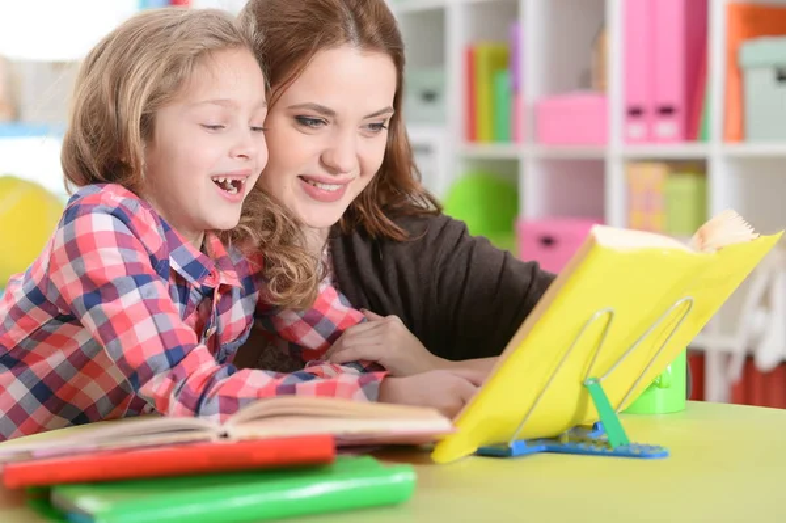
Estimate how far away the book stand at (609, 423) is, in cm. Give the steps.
Edges: (476, 453), (669, 453)
Physical span ≈ 16.4 cm
Apparent span = 669 - 476 = 193 px
Focal length ≈ 1150 px
Depth = focal length × physical span / apparent span = 1150 × 16.4 / 193 = 97.7 cm
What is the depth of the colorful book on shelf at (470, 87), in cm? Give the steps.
Edges: (471, 45), (471, 142)
Physical span ≈ 31.5 cm
Apparent span = 142 - 45 = 97 px
Depth = focal length × physical span / apparent span = 1150 × 31.5 / 97 = 373.5 cm
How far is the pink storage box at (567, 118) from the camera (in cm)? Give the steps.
Edges: (536, 118), (607, 118)
Physical span ≈ 20.7 cm
Apparent span = 607 - 536 = 71 px
Depth = focal length × physical span / apparent span = 1150 × 20.7 / 71 = 335.3 cm
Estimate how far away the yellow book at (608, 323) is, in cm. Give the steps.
Edges: (432, 457), (781, 233)
Physical span ≈ 33.4 cm
Apparent span = √((781 - 432)² + (457 - 233)²) = 415 px
Depth = focal length × physical span / apparent span = 1150 × 33.4 / 415 = 92.6 cm
